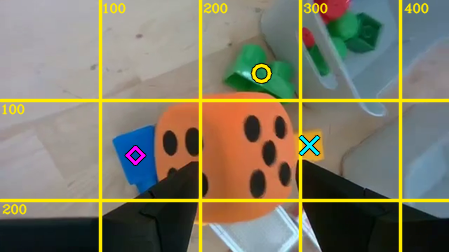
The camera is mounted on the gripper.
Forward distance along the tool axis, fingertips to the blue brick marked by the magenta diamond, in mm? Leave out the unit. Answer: 54
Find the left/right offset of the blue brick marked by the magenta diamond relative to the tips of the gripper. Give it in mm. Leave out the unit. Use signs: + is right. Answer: -78
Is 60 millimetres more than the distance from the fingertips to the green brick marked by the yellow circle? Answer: No.
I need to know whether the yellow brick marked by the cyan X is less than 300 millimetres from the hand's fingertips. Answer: Yes.
